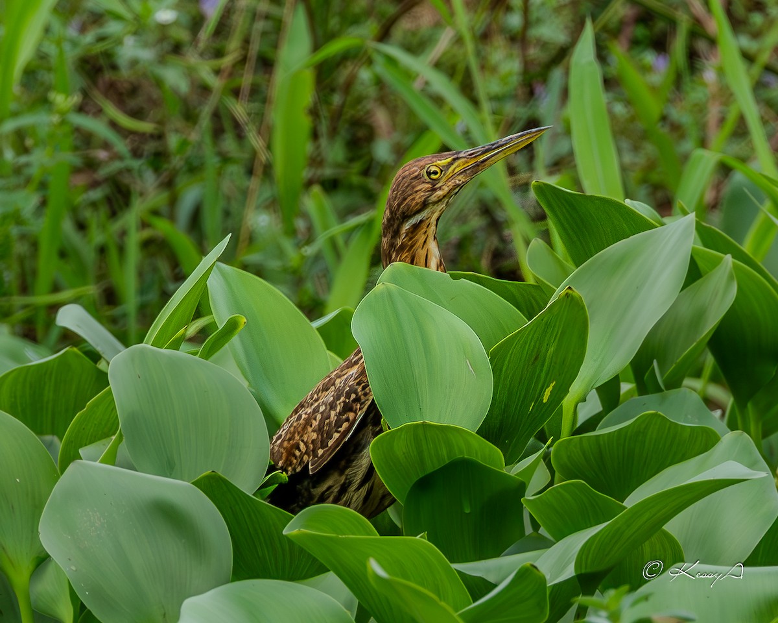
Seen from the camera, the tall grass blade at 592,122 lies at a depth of 837 mm.
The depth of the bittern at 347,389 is 672 mm.
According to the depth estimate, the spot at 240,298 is 659 mm from the camera.
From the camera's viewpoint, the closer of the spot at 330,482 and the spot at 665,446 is the spot at 665,446.
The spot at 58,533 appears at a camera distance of 530 mm.
